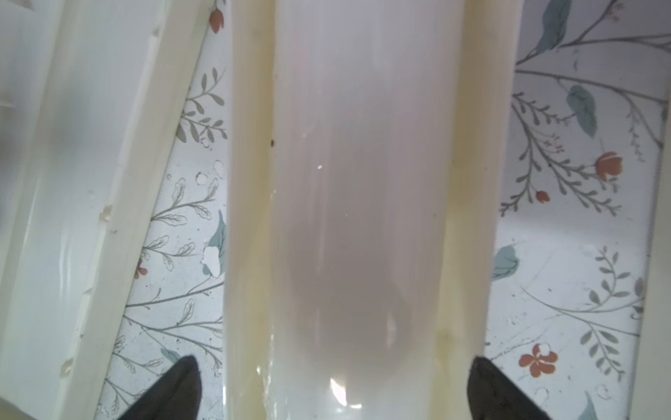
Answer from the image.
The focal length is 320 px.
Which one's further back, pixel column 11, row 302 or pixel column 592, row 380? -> Pixel column 11, row 302.
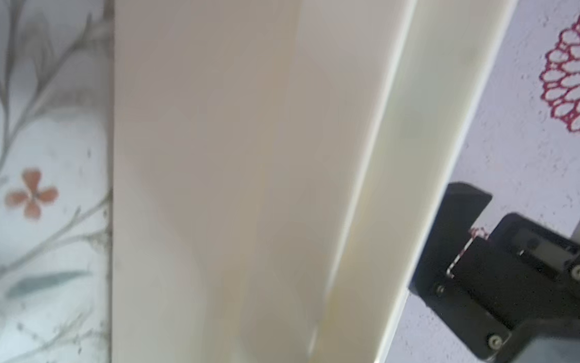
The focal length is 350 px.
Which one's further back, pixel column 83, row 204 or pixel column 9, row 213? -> Pixel column 83, row 204.
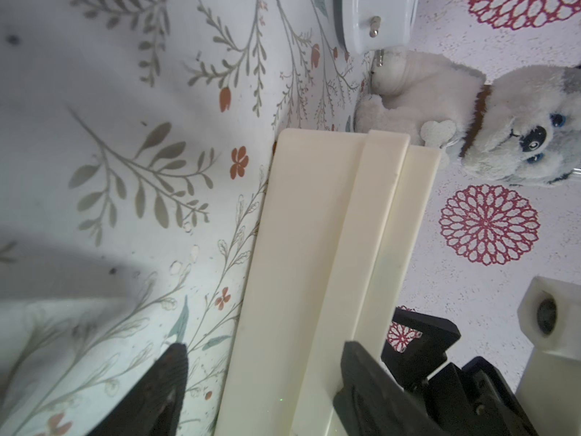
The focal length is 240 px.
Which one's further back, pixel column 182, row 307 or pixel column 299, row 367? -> Pixel column 299, row 367.
